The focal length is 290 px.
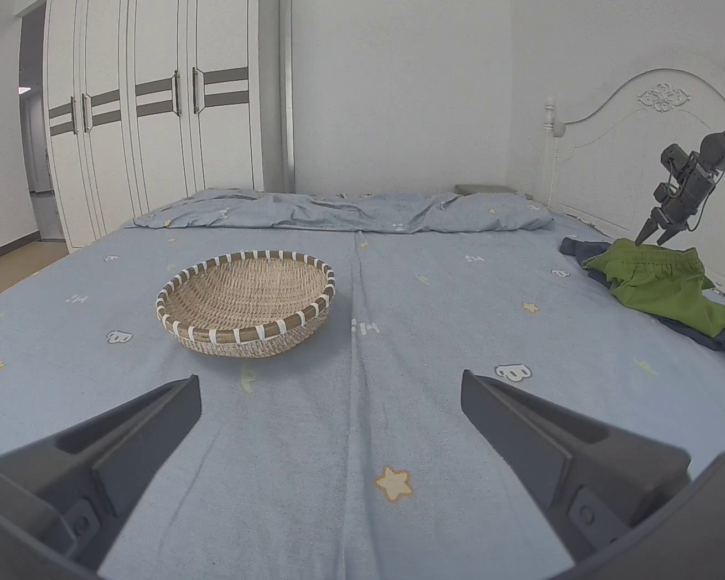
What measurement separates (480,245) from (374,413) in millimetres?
667

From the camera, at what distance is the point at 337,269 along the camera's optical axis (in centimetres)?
65.7

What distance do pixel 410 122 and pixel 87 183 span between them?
2142 millimetres

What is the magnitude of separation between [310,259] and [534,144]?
5.530 feet

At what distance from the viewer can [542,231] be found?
0.963 metres

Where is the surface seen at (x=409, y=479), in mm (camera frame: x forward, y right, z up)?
(256, 47, -183)

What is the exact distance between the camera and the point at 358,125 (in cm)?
166.9

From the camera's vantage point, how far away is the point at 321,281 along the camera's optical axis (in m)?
0.481

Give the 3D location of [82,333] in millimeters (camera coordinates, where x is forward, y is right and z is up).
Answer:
(364, -475, -99)

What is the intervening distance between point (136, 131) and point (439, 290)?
1.685 meters

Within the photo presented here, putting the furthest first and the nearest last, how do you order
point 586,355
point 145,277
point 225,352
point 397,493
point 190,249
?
point 190,249, point 145,277, point 586,355, point 225,352, point 397,493

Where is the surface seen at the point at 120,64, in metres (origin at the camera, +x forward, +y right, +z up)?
(0.906, -1.299, 1.167)

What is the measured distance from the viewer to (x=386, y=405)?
0.338 meters

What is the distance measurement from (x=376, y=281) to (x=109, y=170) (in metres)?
1.724

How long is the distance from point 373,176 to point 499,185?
3.063ft

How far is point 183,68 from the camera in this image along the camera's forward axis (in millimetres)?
989

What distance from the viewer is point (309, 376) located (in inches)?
14.43

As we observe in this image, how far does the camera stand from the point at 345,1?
4.111ft

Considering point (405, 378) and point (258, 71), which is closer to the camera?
point (405, 378)

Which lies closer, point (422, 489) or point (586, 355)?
point (422, 489)

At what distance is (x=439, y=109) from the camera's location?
1.644m

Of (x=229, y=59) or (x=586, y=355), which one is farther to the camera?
(x=229, y=59)

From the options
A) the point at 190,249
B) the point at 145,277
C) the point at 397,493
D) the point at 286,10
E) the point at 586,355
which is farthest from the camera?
the point at 286,10
